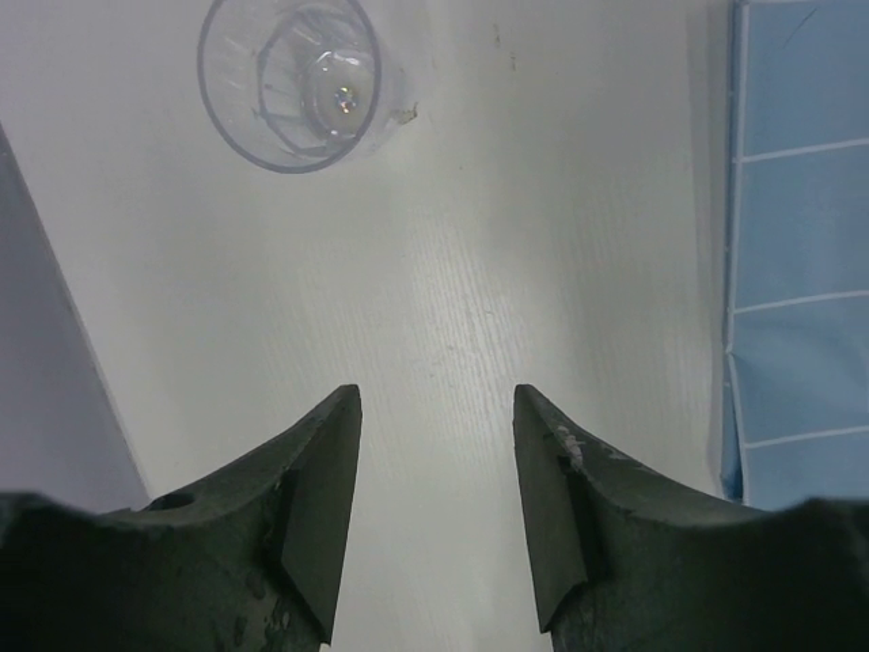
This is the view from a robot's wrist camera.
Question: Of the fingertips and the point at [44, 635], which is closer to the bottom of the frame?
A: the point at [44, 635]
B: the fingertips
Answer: A: the point at [44, 635]

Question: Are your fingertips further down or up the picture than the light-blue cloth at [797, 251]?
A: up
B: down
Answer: B: down

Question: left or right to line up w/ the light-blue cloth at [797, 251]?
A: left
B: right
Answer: B: right

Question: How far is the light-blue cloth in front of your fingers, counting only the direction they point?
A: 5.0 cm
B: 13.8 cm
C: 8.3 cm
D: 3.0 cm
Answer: B: 13.8 cm

